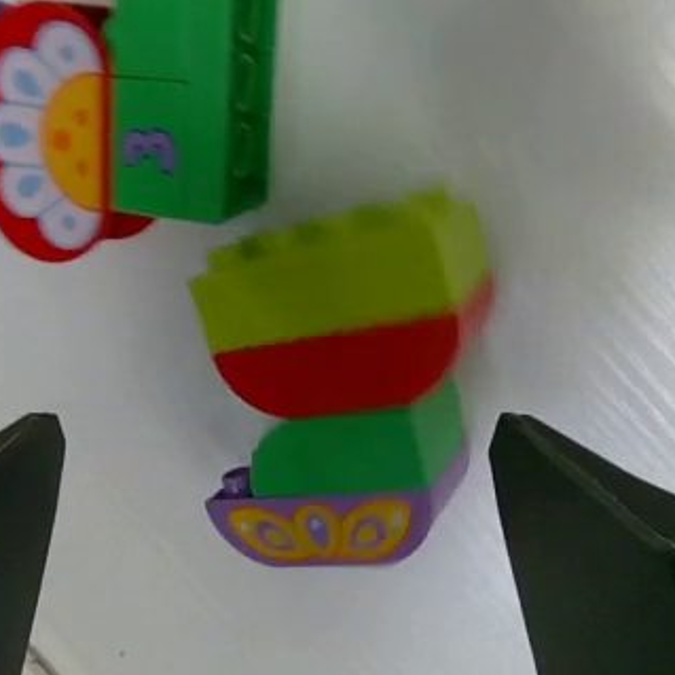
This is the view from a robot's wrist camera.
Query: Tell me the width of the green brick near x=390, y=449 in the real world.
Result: 18 mm
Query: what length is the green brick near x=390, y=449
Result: 52 mm
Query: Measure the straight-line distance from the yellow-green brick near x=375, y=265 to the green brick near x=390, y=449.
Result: 42 mm
